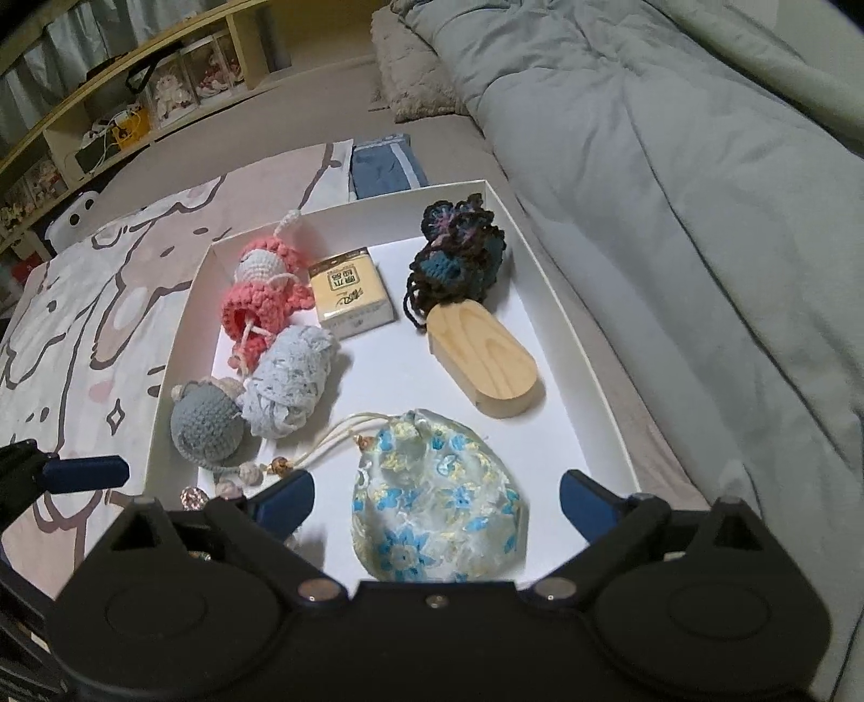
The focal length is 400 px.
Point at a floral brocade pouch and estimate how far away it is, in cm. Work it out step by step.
Pixel: (436, 505)
Endpoints: (353, 495), (519, 495)
Span in pixels = 519 − 353 = 166 px
Actual span ≈ 8.6 cm
Depth = focal length × actual span ÷ span in pixels = 400 × 8.6 ÷ 166 = 20.7 cm
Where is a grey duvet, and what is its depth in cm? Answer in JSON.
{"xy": [697, 210], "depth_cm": 22.2}
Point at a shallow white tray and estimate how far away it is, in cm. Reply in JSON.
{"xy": [385, 369], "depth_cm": 27.9}
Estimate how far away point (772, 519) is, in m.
0.157
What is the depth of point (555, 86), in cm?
36.6
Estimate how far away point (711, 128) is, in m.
0.218
